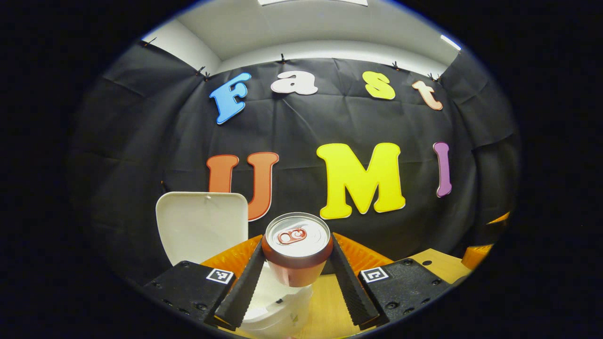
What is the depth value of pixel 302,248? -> roughly 10.4 cm
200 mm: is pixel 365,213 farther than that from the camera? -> yep
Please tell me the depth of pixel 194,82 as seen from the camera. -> roughly 60.5 cm
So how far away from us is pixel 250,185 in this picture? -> roughly 50.6 cm
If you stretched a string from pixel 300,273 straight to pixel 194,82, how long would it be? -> roughly 113.9 cm
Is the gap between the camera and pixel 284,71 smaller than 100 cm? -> yep
